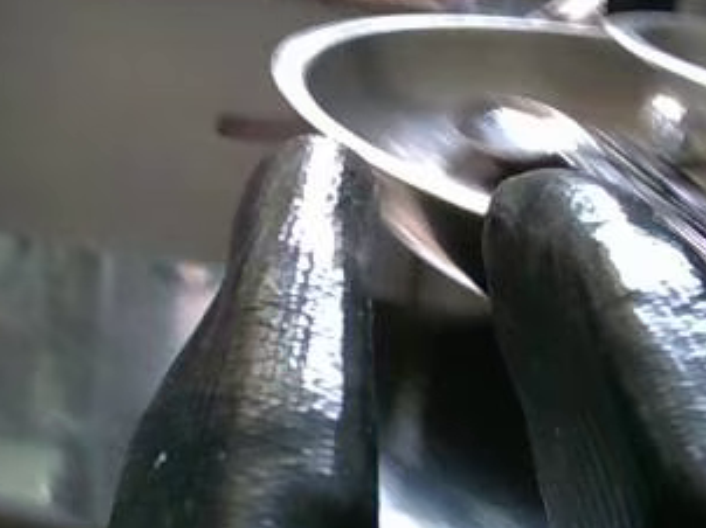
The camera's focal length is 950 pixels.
Query: From this vantage point, how far off is the plate at 529,82 in millimeters?
Result: 296 mm
Query: Say which is more distant from the camera: the point at 615,398 or the point at 457,155.
Result: the point at 457,155
Query: What's the camera-distance offset of the point at 473,153 beyond the point at 234,367 in millimeters?
Result: 189 mm
Query: Is the point at 536,424 less than 160 mm out from the lens?
Result: yes
Query: Estimate the distance from the camera to the point at 344,99. Give it in millimeters.
Result: 242 mm
Query: Camera distance of the point at 326,367 in millimeters?
Result: 65 mm
Query: Give me the direct distance from the point at 536,424 to the plate at 529,82. Give it in millimeters.
Result: 229 mm
Query: Find the real distance, not the image one, between the point at 234,367 and the point at 326,367. Give it in millimeters.
Result: 6 mm
